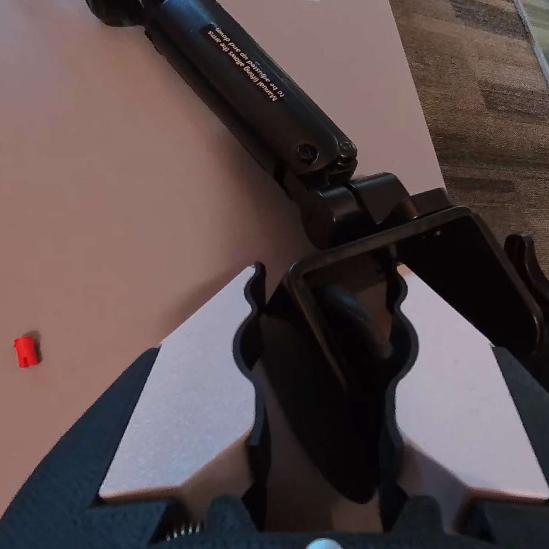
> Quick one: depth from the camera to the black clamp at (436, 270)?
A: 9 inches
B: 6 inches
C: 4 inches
B
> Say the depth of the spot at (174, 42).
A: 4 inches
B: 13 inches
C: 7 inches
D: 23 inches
C
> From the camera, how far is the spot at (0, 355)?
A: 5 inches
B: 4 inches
A
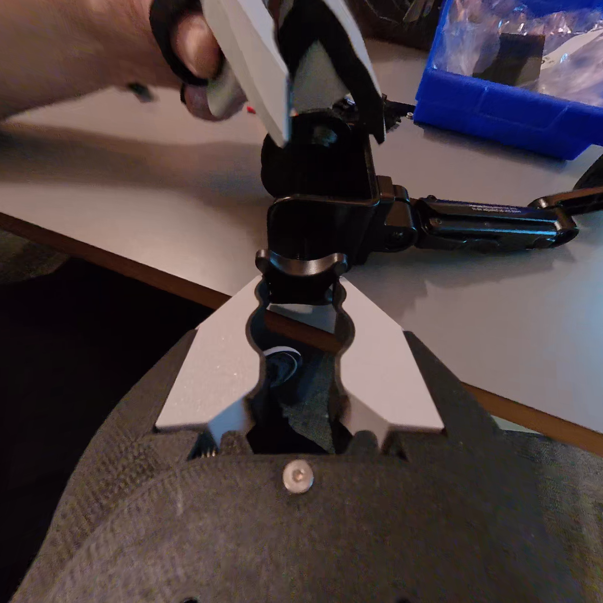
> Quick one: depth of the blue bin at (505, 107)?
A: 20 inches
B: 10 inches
B
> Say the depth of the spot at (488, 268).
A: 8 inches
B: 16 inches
A
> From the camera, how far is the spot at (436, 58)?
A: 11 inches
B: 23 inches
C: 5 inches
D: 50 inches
A
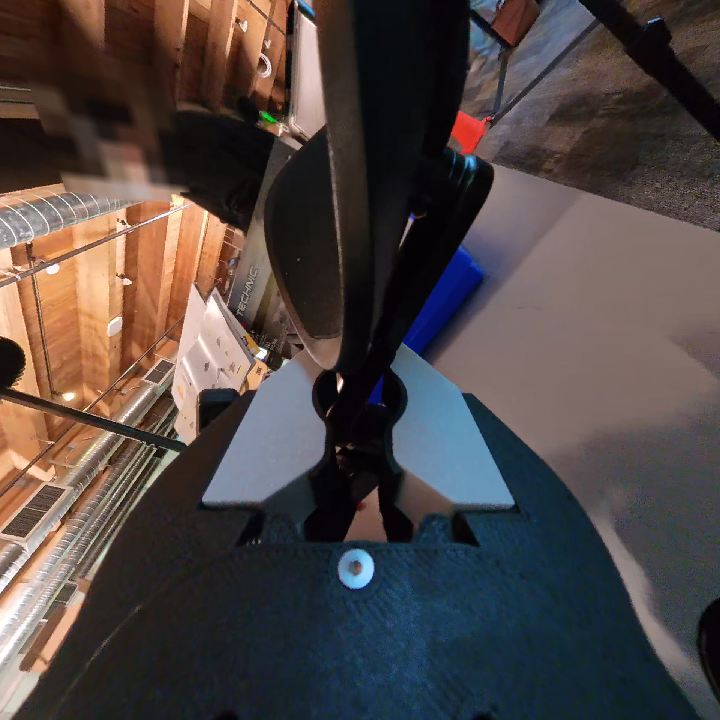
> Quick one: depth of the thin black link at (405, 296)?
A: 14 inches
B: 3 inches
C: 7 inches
B
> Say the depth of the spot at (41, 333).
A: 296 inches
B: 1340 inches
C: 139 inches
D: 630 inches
C
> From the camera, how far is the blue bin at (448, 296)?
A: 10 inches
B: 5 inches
A
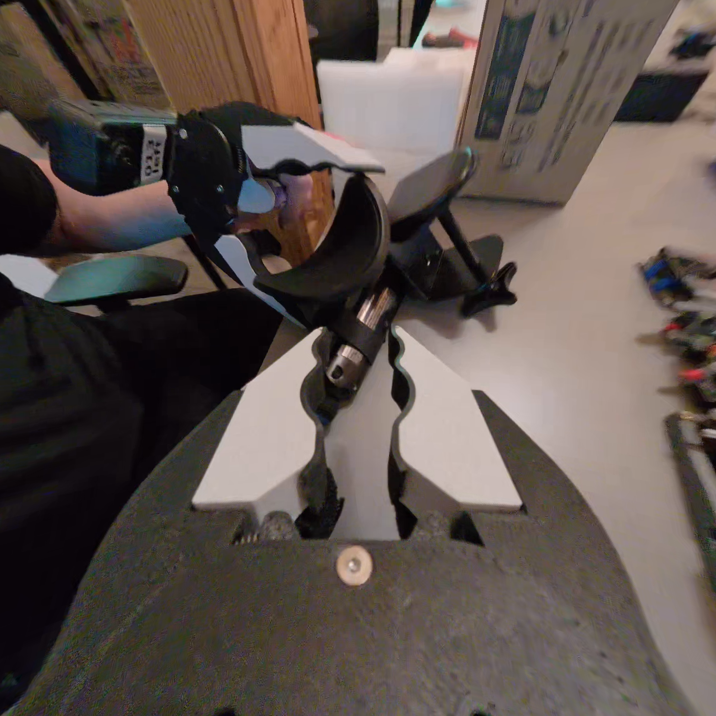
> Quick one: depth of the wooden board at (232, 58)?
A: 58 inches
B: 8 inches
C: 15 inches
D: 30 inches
C
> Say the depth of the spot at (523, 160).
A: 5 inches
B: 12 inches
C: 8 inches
B
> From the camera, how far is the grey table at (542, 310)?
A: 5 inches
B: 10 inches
B
